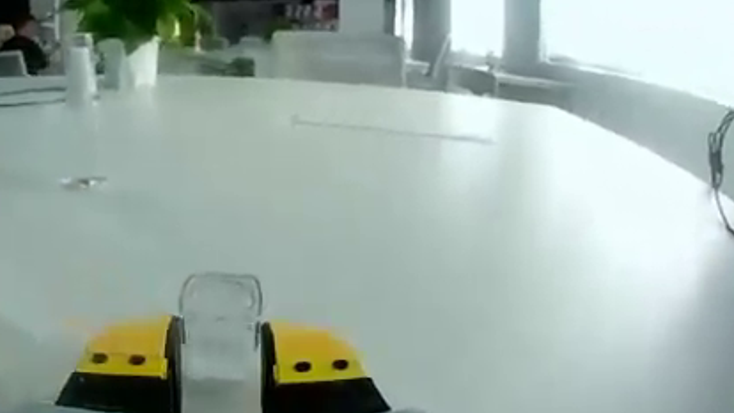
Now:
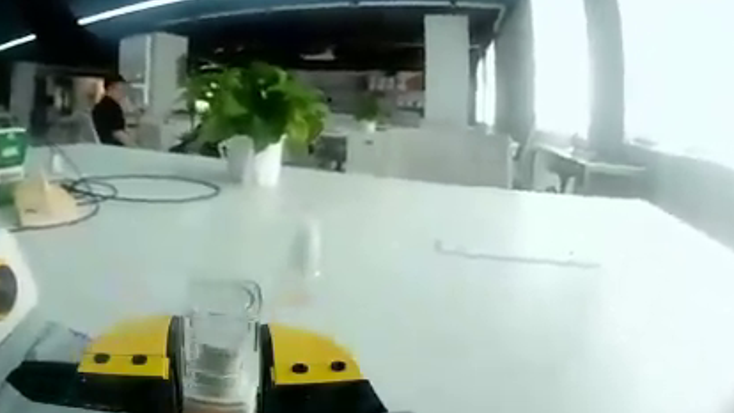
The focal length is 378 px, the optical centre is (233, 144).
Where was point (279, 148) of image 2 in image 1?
[153, 48]
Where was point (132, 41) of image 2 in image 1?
out of view
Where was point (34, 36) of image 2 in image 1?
out of view
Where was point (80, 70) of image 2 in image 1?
out of view
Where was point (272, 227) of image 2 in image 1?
[129, 113]
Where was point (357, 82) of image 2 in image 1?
[272, 10]
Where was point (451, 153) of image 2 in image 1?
[343, 55]
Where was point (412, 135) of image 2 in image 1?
[305, 42]
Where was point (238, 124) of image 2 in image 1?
[108, 28]
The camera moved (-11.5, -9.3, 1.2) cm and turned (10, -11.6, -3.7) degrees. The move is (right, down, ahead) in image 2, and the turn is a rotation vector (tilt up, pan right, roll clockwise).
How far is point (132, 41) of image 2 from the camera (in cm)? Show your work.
Same point in image 1: out of view, so can't triangulate
Depth ≈ 559.8 cm
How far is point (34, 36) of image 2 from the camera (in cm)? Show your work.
Same point in image 1: out of view, so can't triangulate
Depth ≈ 503.8 cm
